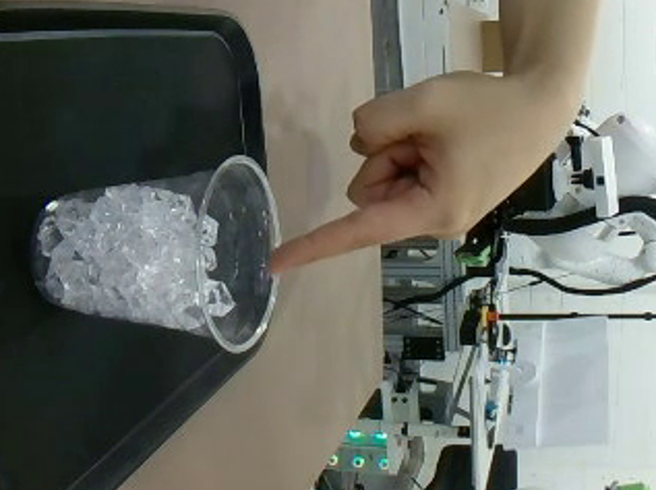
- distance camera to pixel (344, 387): 87.8 cm.
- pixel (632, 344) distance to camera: 366.9 cm.
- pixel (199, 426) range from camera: 54.2 cm.
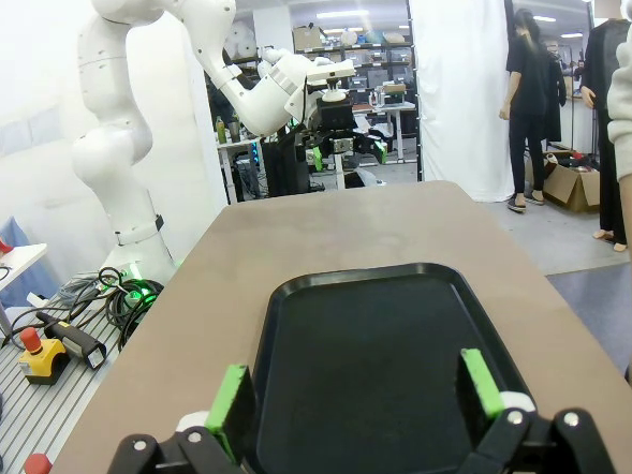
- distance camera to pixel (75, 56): 166.2 cm.
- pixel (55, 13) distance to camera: 155.6 cm.
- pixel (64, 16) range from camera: 157.2 cm.
